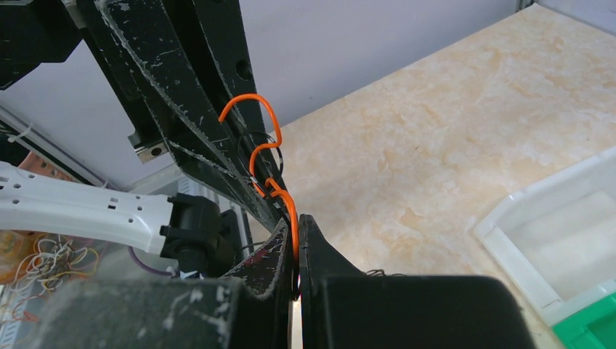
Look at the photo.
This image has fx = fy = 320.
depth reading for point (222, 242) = 47 centimetres
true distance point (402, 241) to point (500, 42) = 46 centimetres
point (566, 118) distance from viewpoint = 47 centimetres
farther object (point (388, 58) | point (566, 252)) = point (388, 58)
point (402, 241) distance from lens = 44 centimetres
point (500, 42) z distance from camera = 61 centimetres
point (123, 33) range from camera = 12 centimetres
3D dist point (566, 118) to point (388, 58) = 35 centimetres
